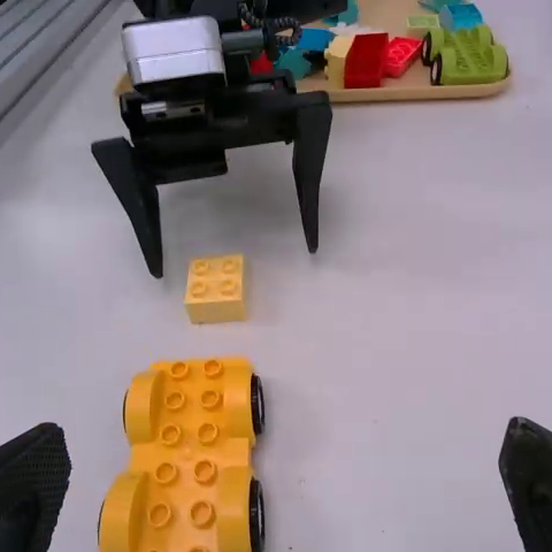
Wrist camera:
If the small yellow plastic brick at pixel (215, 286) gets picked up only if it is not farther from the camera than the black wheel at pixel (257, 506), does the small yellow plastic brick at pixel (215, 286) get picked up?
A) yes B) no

B) no

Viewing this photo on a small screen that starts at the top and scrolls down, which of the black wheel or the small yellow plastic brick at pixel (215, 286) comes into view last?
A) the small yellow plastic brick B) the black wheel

B) the black wheel

